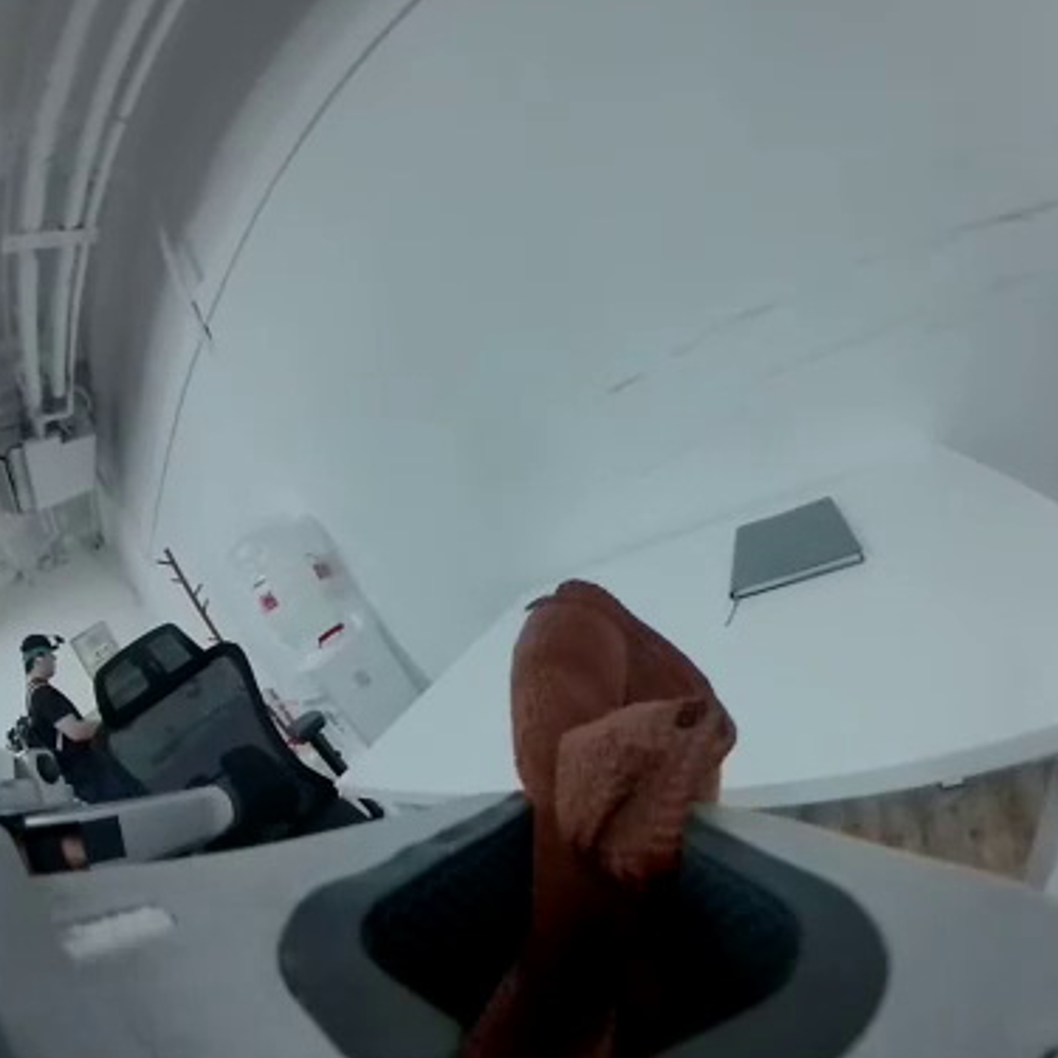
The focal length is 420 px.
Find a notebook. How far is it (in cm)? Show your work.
Position in the image: (799, 545)
Edge pixels: (733, 563), (847, 529)
Size in the image = sqrt((847 - 733)^2 + (563 - 529)^2) = 119 px
True size ≈ 15.0 cm
Distance from the camera = focal length * true size / size in the image = 420 * 15.0 / 119 = 52.9 cm
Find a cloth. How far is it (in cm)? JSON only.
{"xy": [622, 734], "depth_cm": 9.1}
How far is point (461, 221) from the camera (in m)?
0.731
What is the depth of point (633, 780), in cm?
8.6
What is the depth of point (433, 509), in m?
1.113
